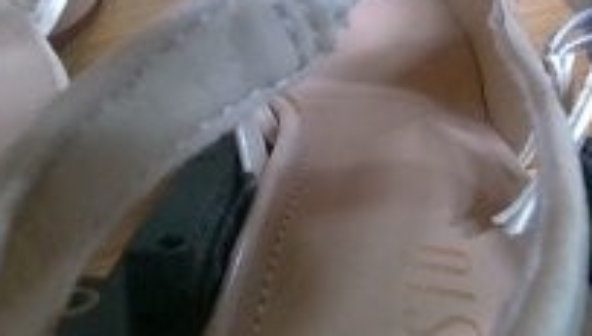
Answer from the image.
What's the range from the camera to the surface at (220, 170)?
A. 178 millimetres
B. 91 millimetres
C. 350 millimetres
B. 91 millimetres
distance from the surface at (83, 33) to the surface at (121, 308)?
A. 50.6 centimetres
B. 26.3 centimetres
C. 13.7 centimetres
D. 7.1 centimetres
C. 13.7 centimetres
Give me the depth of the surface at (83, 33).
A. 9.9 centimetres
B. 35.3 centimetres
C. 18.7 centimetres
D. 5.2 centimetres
C. 18.7 centimetres
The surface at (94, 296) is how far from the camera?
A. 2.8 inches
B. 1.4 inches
A. 2.8 inches
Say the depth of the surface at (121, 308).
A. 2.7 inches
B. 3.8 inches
A. 2.7 inches
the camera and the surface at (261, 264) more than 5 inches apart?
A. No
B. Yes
A. No
